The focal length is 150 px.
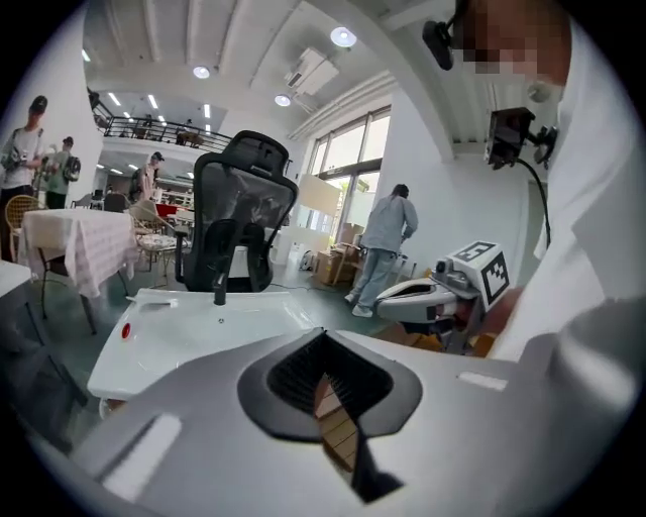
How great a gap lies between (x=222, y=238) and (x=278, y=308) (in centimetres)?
43.3

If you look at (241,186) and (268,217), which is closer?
(241,186)

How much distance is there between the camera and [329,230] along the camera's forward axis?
3779mm

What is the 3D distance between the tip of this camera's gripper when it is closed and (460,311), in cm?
18.1

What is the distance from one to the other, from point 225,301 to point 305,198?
2852 mm

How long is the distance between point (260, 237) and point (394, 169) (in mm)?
2865

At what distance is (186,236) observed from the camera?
656 millimetres

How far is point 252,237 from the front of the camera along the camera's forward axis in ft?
2.532

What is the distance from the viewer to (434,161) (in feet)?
6.231

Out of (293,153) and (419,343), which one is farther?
(293,153)

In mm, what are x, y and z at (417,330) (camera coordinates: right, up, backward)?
(146, -114, -200)

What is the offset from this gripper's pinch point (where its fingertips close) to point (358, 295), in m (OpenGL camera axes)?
(0.464, -0.444, -1.801)

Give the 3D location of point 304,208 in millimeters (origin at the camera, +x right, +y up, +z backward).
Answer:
(-380, 1025, -3127)

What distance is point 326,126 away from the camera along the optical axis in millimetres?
4460

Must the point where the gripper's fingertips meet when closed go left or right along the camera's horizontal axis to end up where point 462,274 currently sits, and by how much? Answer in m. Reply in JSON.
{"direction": "right", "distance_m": 0.194}

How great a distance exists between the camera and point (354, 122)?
12.516 ft

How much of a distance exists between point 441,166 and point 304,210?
8.807 ft

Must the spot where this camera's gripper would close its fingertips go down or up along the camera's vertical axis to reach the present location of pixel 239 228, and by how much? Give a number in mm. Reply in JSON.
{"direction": "up", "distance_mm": 195}

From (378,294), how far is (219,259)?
158.0cm

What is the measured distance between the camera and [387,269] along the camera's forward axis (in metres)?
1.571

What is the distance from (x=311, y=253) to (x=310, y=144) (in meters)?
5.014

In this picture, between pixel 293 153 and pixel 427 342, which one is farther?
pixel 293 153

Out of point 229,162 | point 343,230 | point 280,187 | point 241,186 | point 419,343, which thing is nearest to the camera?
point 229,162

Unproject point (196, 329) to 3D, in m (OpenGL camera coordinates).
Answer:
(-0.351, -0.203, -0.330)

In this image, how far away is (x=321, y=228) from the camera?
363.6 centimetres

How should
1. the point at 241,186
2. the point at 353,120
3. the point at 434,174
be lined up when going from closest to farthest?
the point at 241,186 → the point at 434,174 → the point at 353,120

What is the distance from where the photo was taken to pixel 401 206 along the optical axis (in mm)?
1423
